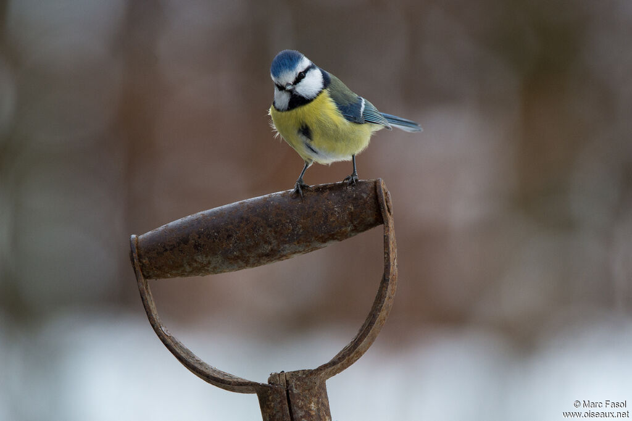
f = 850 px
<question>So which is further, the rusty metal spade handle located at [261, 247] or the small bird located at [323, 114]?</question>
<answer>Probably the small bird.</answer>
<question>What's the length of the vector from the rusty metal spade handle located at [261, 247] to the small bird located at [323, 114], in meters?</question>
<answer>~0.100 meters</answer>
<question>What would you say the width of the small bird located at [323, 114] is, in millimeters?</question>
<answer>Around 58 millimeters across.</answer>
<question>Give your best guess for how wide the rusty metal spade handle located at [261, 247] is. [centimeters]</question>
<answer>Just about 10.6 centimeters.</answer>
